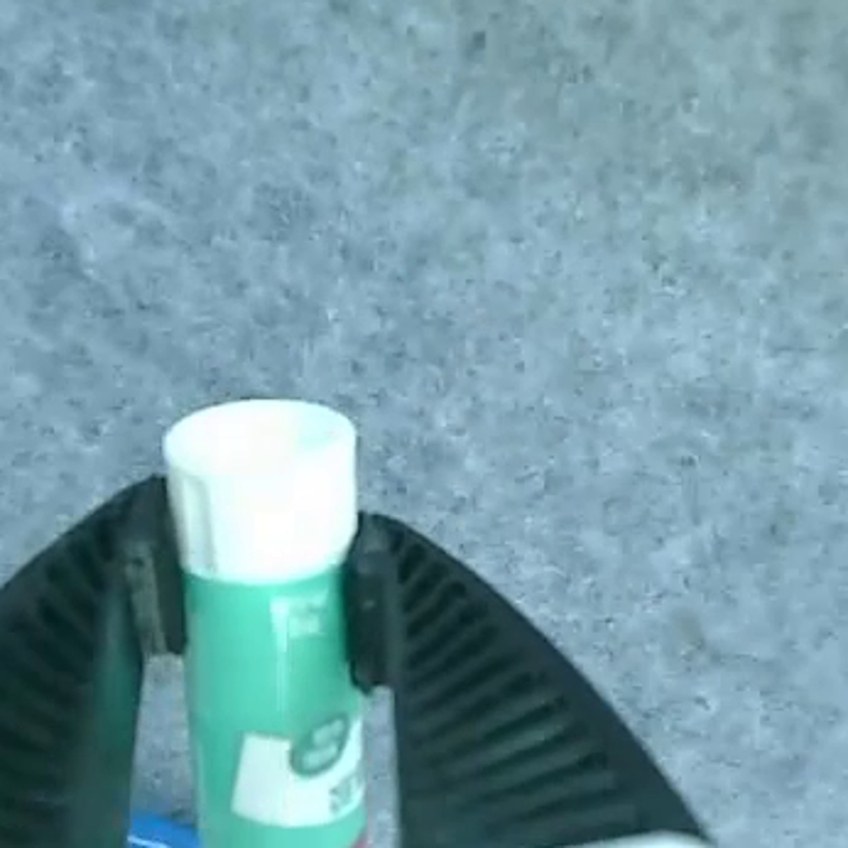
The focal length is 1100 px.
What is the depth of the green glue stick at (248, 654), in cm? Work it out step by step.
Actual size ≈ 1.8 cm
Edges: (185, 656), (350, 651)
Size in pixels = √((350 − 185)² + (656 − 651)²) = 165 px
Depth = focal length × actual size / size in pixels = 1100 × 1.8 / 165 = 12.0 cm
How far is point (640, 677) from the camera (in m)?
0.21
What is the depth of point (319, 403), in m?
0.20
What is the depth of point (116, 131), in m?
0.18
